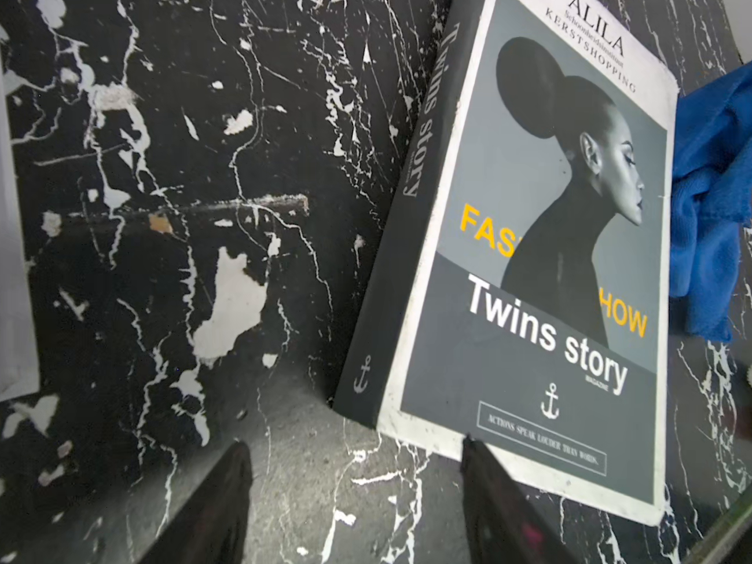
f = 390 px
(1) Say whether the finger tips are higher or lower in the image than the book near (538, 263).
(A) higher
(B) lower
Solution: B
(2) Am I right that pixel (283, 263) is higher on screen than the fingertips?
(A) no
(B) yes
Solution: B
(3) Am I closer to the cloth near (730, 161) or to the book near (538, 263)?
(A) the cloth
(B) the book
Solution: B
